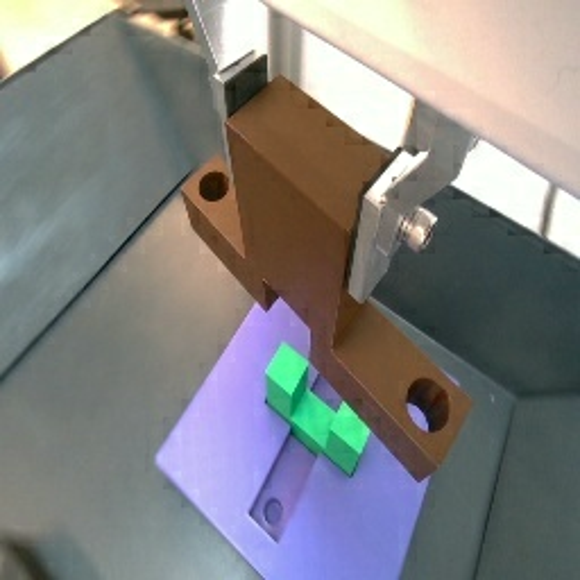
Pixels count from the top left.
[INFO] the point at x=82, y=313 camera range: 0.474 metres.
[INFO] 3D distance between the point at x=424, y=171 and the point at x=279, y=397: 0.263 metres.
[INFO] the point at x=352, y=159 depth value: 0.125 metres.
[INFO] farther target (the point at x=279, y=397, the point at x=309, y=48): The point at x=309, y=48.
[INFO] point-to-point distance the point at x=309, y=48–the point at x=89, y=75: 0.315 metres.
[INFO] distant one of the point at x=89, y=75, the point at x=424, y=171: The point at x=89, y=75.
[INFO] Euclidean distance the point at x=118, y=175 to the point at x=352, y=159: 0.486 metres.
[INFO] distance from camera to the point at x=118, y=175: 0.520 metres.
